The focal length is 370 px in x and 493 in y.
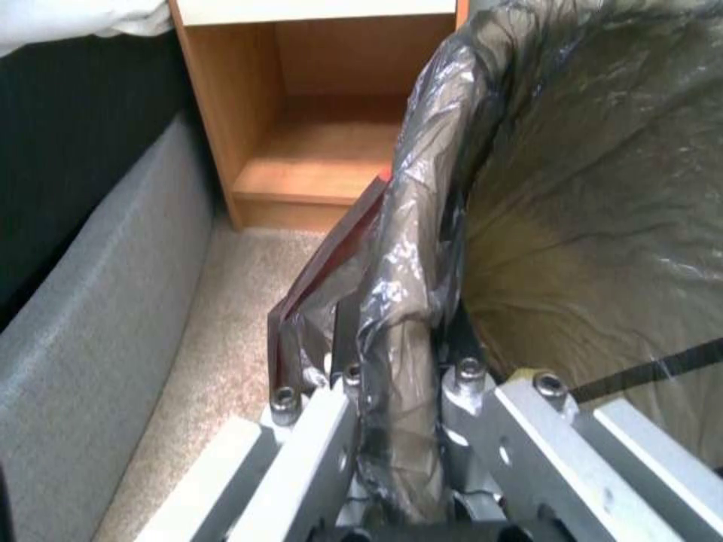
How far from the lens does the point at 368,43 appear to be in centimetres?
76.0

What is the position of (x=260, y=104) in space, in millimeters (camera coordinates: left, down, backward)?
(193, -245, -726)

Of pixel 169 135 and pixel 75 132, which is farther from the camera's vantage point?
pixel 169 135

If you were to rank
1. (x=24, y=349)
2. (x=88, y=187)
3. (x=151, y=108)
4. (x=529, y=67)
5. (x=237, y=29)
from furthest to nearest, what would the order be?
(x=237, y=29)
(x=151, y=108)
(x=88, y=187)
(x=24, y=349)
(x=529, y=67)

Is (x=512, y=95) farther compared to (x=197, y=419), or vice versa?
(x=197, y=419)

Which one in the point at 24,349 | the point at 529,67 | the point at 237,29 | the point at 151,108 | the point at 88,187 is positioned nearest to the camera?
the point at 529,67

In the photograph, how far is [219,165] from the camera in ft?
2.064

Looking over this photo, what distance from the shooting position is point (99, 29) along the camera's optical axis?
0.394 metres

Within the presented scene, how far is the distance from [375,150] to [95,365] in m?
0.498

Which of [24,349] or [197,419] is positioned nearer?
[24,349]

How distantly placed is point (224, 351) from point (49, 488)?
23.0 cm

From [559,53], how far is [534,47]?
1.5 cm

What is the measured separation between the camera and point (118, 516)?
0.432 m

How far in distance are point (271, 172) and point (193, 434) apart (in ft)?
1.191

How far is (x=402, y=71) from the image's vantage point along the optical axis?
2.565 feet

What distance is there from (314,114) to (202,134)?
0.244 meters

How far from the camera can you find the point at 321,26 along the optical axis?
0.755m

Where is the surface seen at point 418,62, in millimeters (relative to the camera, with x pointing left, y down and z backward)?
(-121, -323, -768)

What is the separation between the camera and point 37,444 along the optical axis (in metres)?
0.343

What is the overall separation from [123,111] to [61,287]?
179 mm

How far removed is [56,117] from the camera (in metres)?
0.367

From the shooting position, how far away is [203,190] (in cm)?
64.4

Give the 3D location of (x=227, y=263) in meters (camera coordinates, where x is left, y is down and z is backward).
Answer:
(0.232, -0.011, -0.659)
